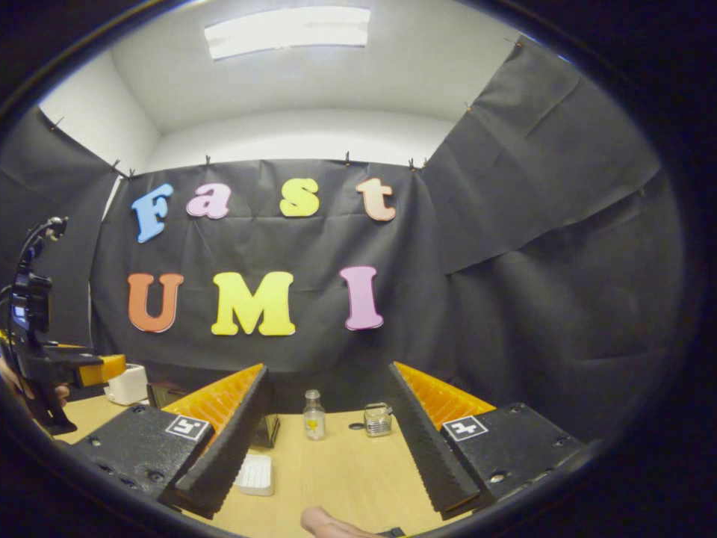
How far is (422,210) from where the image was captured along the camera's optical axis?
4.287 feet

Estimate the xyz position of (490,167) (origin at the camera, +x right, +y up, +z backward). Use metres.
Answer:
(0.586, 0.489, -0.835)

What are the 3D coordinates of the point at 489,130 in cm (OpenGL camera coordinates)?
(61.5, 69.4, -77.9)

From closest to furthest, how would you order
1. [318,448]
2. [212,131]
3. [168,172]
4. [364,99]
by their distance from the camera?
[318,448] < [168,172] < [212,131] < [364,99]

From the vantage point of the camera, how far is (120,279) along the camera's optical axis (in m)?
0.700

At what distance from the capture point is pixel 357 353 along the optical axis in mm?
988

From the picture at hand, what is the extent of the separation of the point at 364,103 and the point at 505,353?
8.689 ft

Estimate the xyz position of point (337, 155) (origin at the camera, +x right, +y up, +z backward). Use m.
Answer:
(-0.113, 0.823, -1.374)

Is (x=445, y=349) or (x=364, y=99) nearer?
(x=445, y=349)

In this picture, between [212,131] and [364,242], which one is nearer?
[364,242]

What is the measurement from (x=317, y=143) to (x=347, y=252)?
1.247 metres

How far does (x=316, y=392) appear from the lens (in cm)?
60.0

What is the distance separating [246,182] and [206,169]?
28.2 cm

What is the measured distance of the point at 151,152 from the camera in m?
1.438

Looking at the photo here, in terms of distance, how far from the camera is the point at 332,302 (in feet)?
3.371

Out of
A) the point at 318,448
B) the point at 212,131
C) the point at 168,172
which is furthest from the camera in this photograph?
the point at 212,131

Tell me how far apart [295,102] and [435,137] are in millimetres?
1483

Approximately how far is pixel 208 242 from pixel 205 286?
9.55 inches

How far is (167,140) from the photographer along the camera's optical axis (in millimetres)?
1479

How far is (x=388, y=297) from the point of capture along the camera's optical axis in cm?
110.8

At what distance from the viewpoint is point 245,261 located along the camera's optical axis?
984 mm

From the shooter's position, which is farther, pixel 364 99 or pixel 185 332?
pixel 364 99

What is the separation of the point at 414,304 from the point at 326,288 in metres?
0.430
